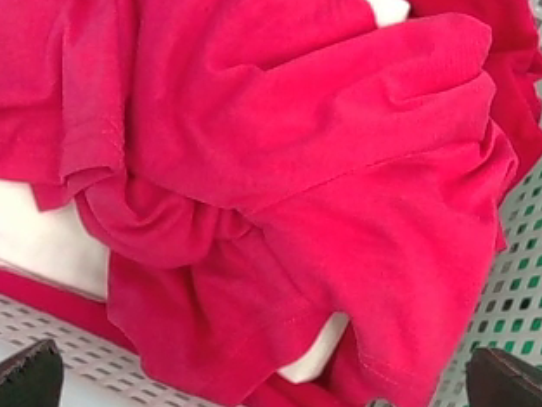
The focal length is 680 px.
true distance pixel (x=68, y=314) to pixel (x=470, y=186)	0.182 m
true distance pixel (x=186, y=257) to pixel (x=122, y=303)	0.035 m
true distance pixel (x=66, y=14) to pixel (x=175, y=32)	0.048 m
pixel (x=470, y=186) distance from lens	0.275 m
measured depth of pixel (x=146, y=380)	0.274 m
camera-to-pixel (x=122, y=303) distance	0.282 m
